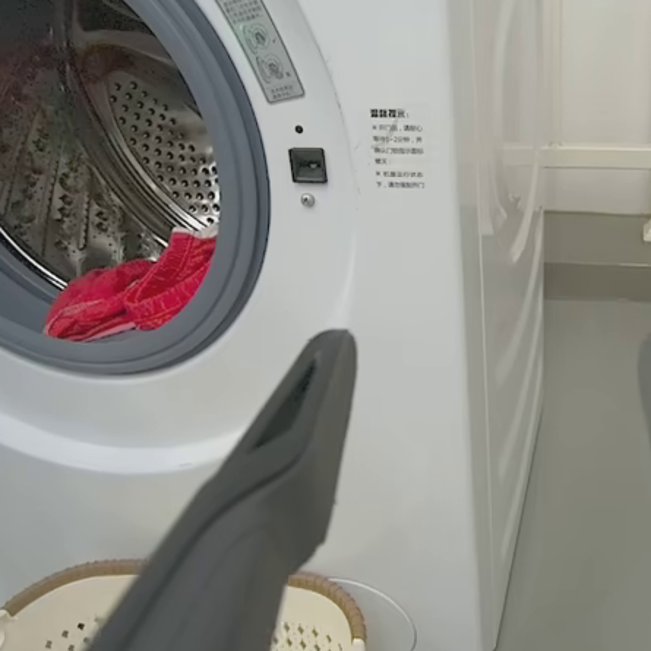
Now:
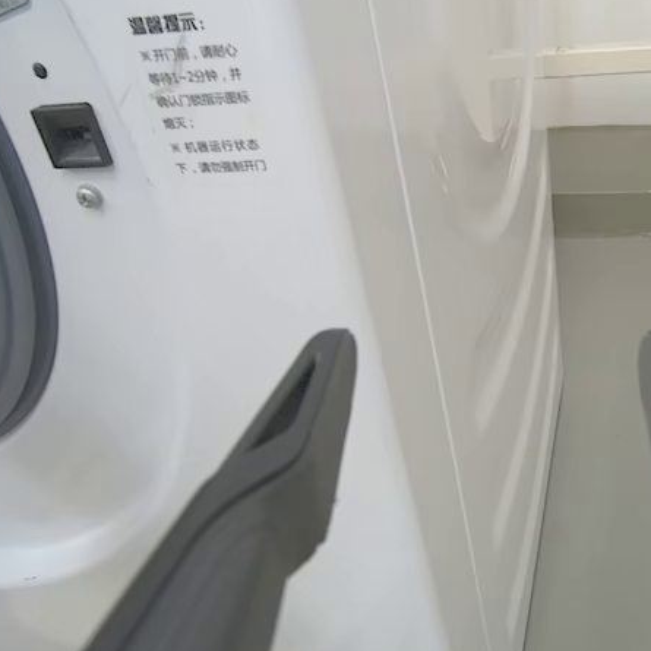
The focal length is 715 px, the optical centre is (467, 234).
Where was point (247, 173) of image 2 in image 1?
[413, 189]
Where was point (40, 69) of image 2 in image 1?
[299, 128]
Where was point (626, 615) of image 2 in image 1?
[585, 569]
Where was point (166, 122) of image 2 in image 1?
[376, 160]
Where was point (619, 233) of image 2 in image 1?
[594, 298]
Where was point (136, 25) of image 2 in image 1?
[374, 112]
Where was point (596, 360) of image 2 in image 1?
[570, 392]
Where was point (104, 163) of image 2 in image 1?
[322, 181]
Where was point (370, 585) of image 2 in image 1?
[432, 458]
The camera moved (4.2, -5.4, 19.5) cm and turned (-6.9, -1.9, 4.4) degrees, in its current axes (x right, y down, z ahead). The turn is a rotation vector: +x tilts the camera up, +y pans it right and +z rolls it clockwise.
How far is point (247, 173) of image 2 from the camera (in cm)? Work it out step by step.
Match in image 1: (413, 189)
Lens distortion: small
Without the rotation = (413, 189) rotated by (6.9, 1.9, -4.4) degrees = (430, 105)
Shift in x = 430 - 247 = 183 px
Pixels from centre = 430 - 467 = -37 px
Depth = (focal length * move right - pixels from centre * move ahead) / shift = (715 * 4.2 - (-37) * 19.5) / 183 = (3003 - (-721.5)) / 183 = 3724.5 / 183 = 20.4 cm
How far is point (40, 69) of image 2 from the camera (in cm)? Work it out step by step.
Match in image 1: (299, 128)
Lens distortion: small
Without the rotation = (299, 128) rotated by (6.9, 1.9, -4.4) degrees = (309, 52)
Shift in x = 309 - 40 = 269 px
Pixels from centre = 309 - 467 = -158 px
Depth = (focal length * move right - pixels from centre * move ahead) / shift = (715 * 4.2 - (-158) * 19.5) / 269 = (3003 - (-3081)) / 269 = 6084 / 269 = 22.6 cm
